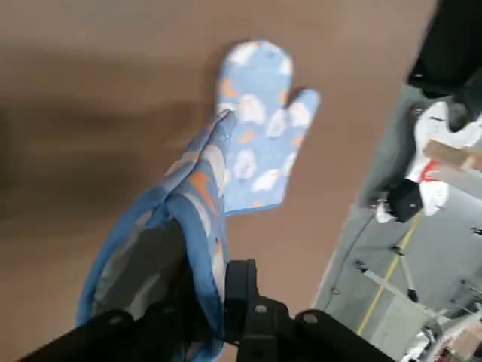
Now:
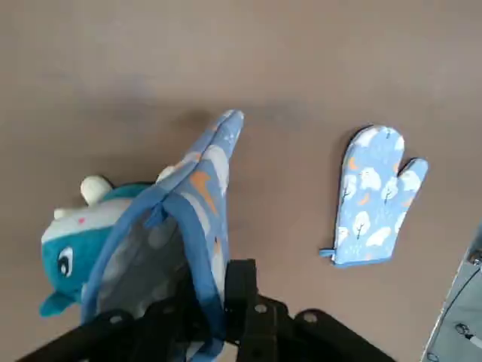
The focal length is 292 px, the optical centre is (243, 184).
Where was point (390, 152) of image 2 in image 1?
[274, 77]
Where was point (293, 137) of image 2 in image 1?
[145, 46]
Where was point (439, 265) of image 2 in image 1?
[332, 209]
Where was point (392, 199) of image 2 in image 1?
[280, 136]
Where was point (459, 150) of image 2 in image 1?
[352, 83]
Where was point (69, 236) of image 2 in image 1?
out of view
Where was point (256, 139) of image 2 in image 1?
[87, 43]
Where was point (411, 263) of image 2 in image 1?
[304, 208]
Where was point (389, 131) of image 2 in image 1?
[272, 49]
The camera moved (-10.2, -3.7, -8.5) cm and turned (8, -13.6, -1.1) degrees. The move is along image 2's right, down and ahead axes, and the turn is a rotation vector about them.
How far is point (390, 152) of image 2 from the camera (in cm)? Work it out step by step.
In image 1: (274, 77)
Lens distortion: small
Corrected for the turn = (274, 77) rotated by (-8, 13.6, 1.1) degrees = (346, 118)
Disparity in x = 346 - 390 = -44 px
Pixels from centre = 346 - 243 = 103 px
Depth = (focal length * move right - pixels from centre * move ahead) / disparity = (292 * (-10.2) - 103 * (-8.5)) / (-44) = (-2978.4 - (-875.5)) / (-44) = -2102.9 / (-44) = 47.8 cm
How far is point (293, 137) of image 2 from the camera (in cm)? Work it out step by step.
In image 1: (145, 46)
Lens distortion: small
Corrected for the turn = (145, 46) rotated by (-8, 13.6, 1.1) degrees = (223, 97)
Disparity in x = 223 - 293 = -70 px
Pixels from centre = 223 - 243 = -20 px
Depth = (focal length * move right - pixels from centre * move ahead) / disparity = (292 * (-10.2) - (-20) * (-8.5)) / (-70) = (-2978.4 - 170) / (-70) = -3148.4 / (-70) = 45.0 cm
